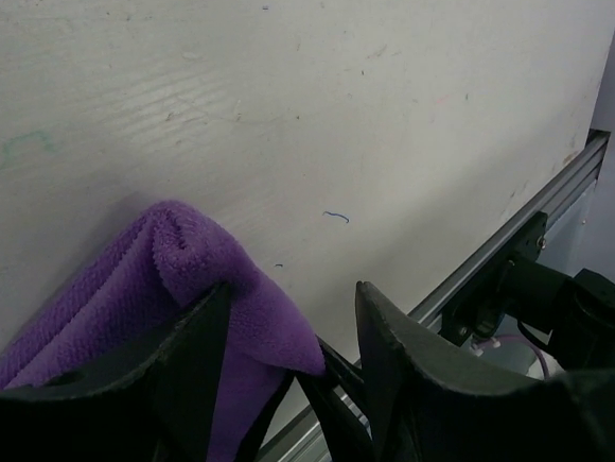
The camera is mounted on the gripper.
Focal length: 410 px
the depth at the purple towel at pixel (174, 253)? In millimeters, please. From the lens, the purple towel is about 139 mm away.
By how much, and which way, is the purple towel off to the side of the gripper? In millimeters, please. Seen from the wrist camera, the purple towel is offset from the fingertips by 40 mm left.
